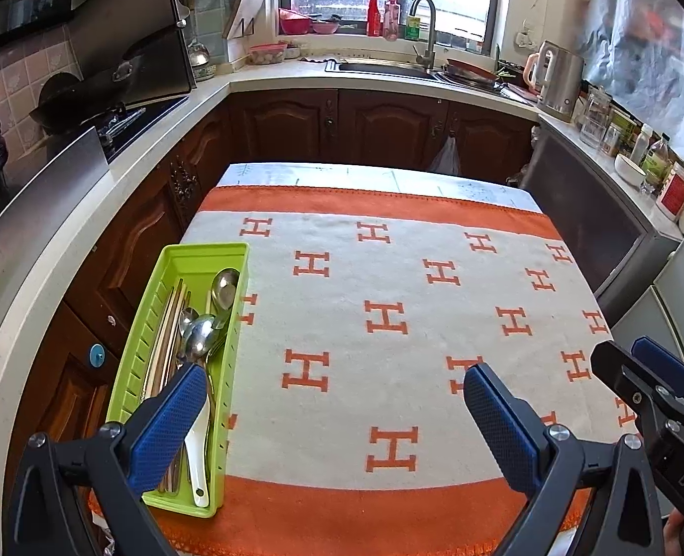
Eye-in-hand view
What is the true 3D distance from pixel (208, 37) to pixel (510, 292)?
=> 120.3 cm
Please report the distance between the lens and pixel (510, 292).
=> 38.9 cm
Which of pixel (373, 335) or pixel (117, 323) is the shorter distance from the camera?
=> pixel (373, 335)
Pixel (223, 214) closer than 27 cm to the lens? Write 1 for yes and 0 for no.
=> 0
